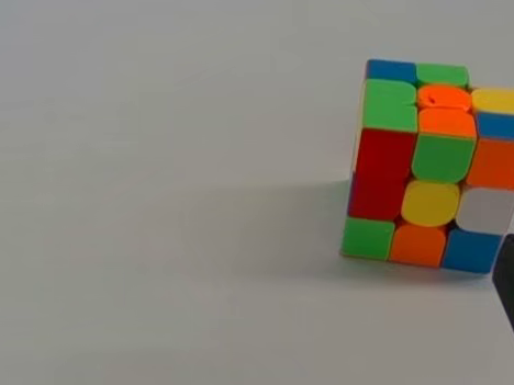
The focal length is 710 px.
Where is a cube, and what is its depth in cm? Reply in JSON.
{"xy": [444, 153], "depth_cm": 23.2}
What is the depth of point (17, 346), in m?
0.242
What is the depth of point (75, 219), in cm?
29.6
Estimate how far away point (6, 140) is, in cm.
34.7
